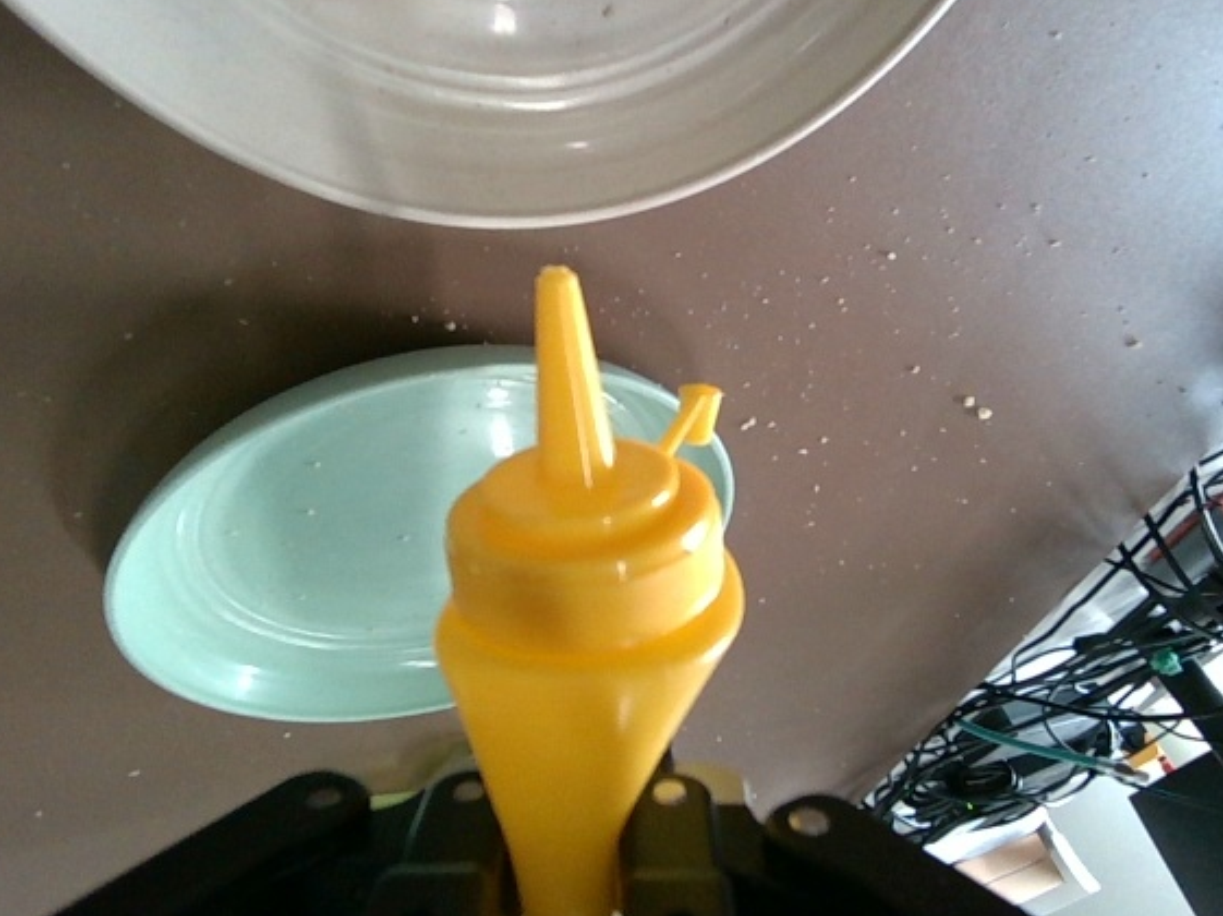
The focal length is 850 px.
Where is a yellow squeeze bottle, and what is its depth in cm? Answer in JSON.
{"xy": [589, 620], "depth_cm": 10.4}
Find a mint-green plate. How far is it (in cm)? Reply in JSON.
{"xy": [280, 583], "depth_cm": 28.9}
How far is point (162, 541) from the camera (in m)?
0.234
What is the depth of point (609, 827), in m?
0.108
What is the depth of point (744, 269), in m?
0.260
